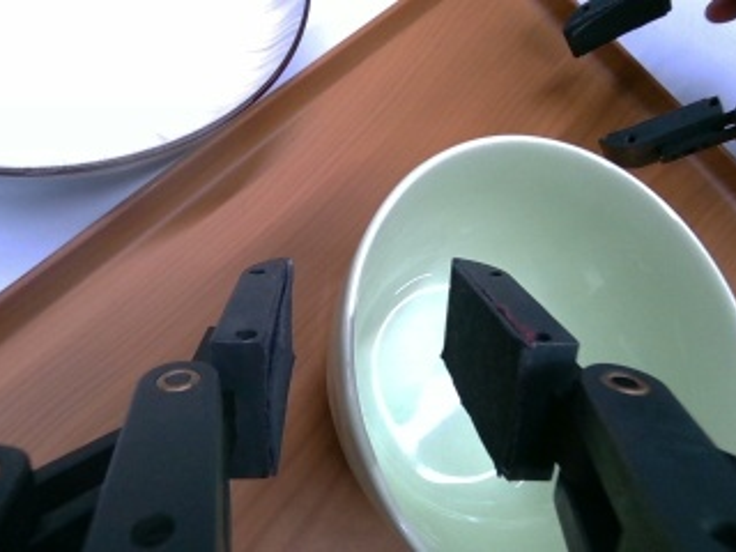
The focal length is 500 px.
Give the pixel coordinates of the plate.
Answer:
(54, 81)

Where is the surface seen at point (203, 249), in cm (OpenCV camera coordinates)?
(-6.6, -1.1, 19.5)

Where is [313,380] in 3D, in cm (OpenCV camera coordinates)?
(-2.2, 4.2, 20.0)

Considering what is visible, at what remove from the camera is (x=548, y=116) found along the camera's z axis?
0.943 feet

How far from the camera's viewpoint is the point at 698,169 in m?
0.312

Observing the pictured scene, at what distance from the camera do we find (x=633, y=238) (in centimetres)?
19.1

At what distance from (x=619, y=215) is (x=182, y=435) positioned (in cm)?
17.7

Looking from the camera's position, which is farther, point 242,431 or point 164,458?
point 242,431

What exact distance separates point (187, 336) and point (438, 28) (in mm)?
215

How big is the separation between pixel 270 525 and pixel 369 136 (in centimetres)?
17.4

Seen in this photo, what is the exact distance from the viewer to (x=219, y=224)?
202 mm

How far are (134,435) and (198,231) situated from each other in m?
0.149

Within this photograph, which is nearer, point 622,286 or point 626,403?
point 626,403

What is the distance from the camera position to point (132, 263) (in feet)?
0.589

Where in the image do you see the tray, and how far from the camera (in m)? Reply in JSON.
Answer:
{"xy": [123, 311], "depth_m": 0.172}

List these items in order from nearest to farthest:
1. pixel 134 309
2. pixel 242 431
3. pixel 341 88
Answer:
pixel 242 431 < pixel 134 309 < pixel 341 88

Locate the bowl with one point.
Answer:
(571, 286)

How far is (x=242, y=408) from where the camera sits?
0.077 metres

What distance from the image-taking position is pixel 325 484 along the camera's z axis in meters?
0.191

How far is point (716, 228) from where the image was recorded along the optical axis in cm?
30.2
